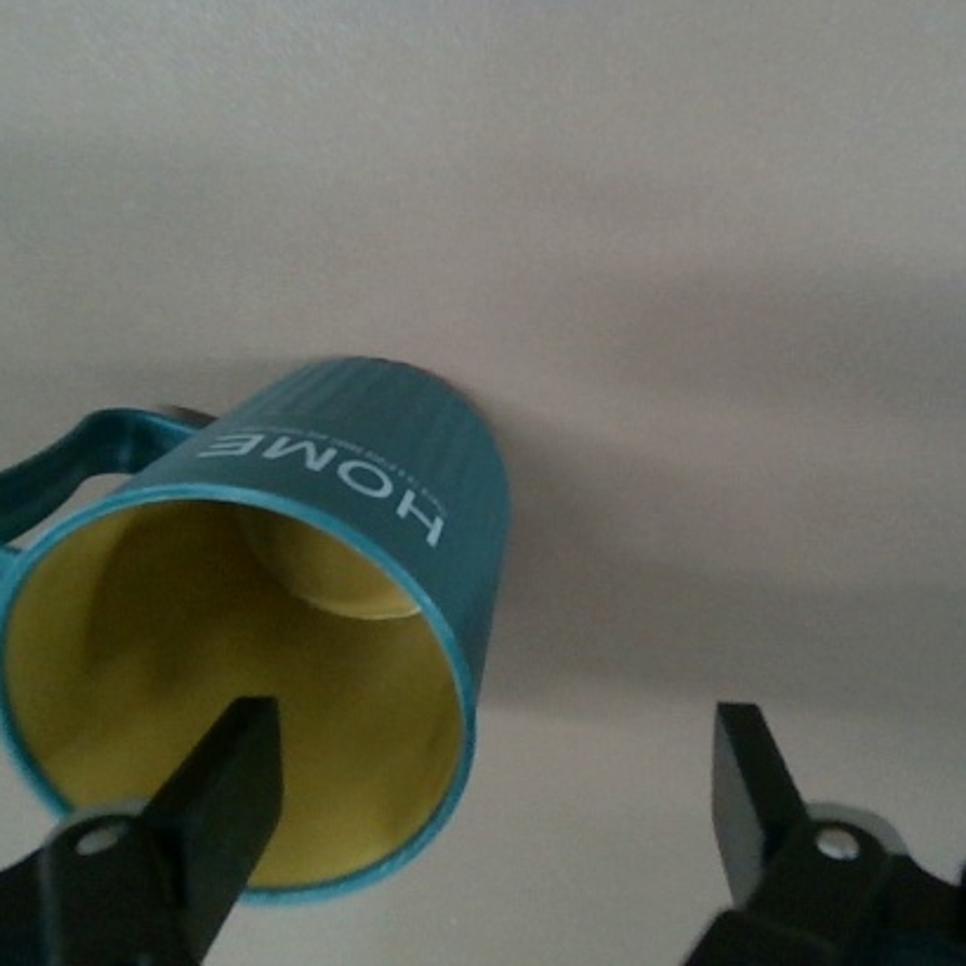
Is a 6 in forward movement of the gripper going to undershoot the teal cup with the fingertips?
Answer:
Nope.
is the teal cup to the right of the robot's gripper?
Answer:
Nope.
